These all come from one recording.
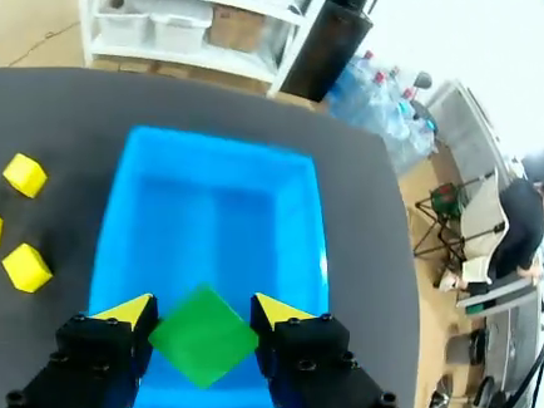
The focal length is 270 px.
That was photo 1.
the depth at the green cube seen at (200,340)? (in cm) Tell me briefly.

Somewhere near 8.9 cm.

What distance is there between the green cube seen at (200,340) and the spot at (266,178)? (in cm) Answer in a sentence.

That's roughly 19.4 cm.

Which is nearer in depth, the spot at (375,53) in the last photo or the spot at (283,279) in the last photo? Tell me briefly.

Closer: the spot at (283,279) in the last photo

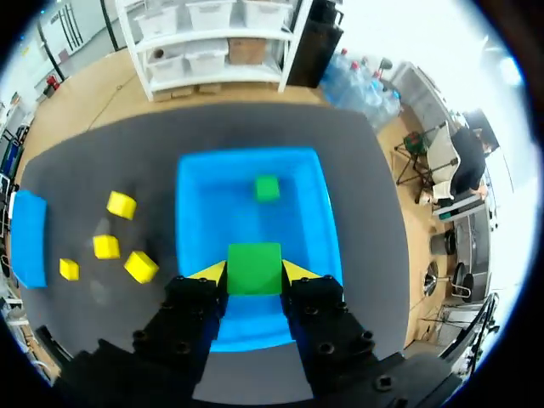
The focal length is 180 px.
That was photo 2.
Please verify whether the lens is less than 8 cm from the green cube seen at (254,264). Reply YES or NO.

NO

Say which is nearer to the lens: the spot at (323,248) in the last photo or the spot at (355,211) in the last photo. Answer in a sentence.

The closer one is the spot at (323,248) in the last photo.

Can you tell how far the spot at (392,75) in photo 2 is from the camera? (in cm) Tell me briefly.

Estimated at 126.8 cm.

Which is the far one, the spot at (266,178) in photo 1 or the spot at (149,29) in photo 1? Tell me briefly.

the spot at (149,29) in photo 1

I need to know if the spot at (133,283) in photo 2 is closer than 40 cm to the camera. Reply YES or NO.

YES

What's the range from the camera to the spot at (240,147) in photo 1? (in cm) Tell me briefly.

Somewhere near 22.7 cm.

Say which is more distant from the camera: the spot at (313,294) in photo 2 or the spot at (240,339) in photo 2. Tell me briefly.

The spot at (240,339) in photo 2, I'd say.

